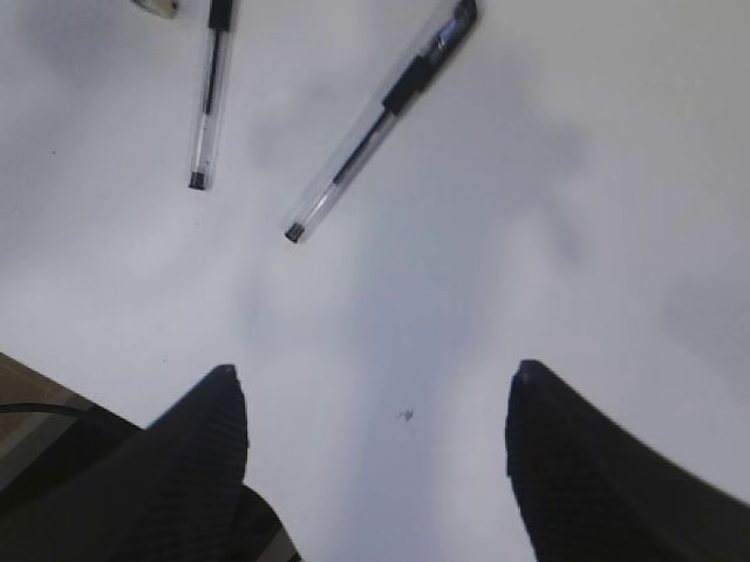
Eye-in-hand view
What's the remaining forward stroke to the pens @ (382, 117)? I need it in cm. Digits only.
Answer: 19.6
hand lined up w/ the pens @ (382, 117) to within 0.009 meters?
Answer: no
